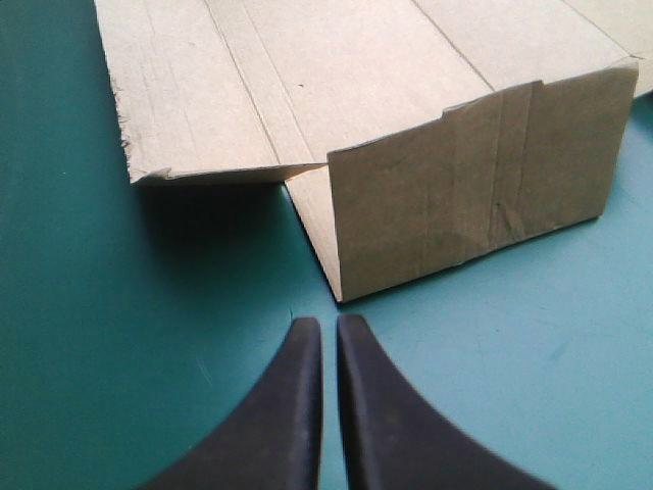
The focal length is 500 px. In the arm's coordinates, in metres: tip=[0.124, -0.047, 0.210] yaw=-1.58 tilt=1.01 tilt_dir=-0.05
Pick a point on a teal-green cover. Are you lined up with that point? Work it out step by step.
Teal-green cover: at (71, 338)
Going straight down, the gripper lands at: (315, 478)
Offset right in the picture ≈ -0.133 m
Offset up in the picture ≈ 0.075 m
Picture right, in the arm's axes = (cos(yaw), sin(yaw)) = (cos(-1.58), sin(-1.58)) = (-0.009, -1.000)
Picture up, in the arm's axes = (-sin(yaw), cos(yaw)) = (1.000, -0.009)
Move = offset right × picture right + offset up × picture up = -0.133 × (-0.009, -1.000) + 0.075 × (1.000, -0.009) = (0.076, 0.132) m
New position = tip + move = (0.124, -0.047) + (0.076, 0.132) = (0.200, 0.085) m
Length of the move = √(0.076² + 0.132²) = 0.152 m
Lined up (within 0.02 m)? 0.152 ≥ 0.02, so no
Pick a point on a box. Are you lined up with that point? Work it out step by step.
Box: at (480, 174)
Going straight down, the gripper lands at: (315, 478)
Offset right in the picture ≈ 0.085 m
Offset up in the picture ≈ 0.126 m
Picture right, in the arm's axes = (cos(yaw), sin(yaw)) = (cos(-1.58), sin(-1.58)) = (-0.009, -1.000)
Picture up, in the arm's axes = (-sin(yaw), cos(yaw)) = (1.000, -0.009)
Move = offset right × picture right + offset up × picture up = 0.085 × (-0.009, -1.000) + 0.126 × (1.000, -0.009) = (0.125, -0.086) m
New position = tip + move = (0.124, -0.047) + (0.125, -0.086) = (0.249, -0.133) m
Length of the move = √(0.125² + (-0.086)²) = 0.152 m
Lined up (within 0.02 m)? 0.152 ≥ 0.02, so no
